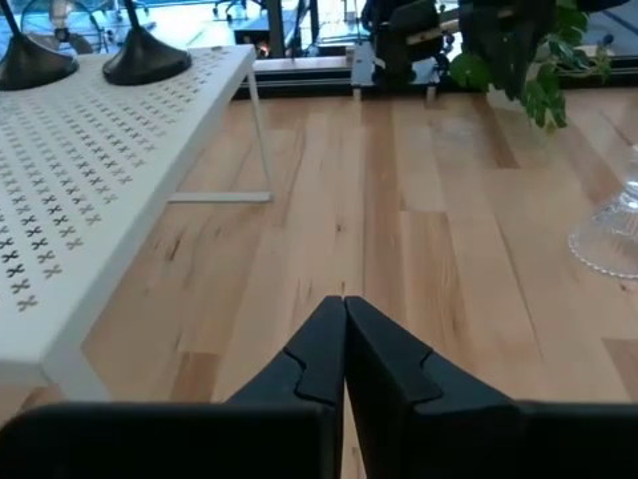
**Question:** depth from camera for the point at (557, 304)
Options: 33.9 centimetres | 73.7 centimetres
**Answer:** 33.9 centimetres

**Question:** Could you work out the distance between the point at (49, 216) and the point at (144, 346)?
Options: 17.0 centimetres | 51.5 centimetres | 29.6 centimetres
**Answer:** 17.0 centimetres

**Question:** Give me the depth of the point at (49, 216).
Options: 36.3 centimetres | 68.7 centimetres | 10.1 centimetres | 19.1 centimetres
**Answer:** 19.1 centimetres

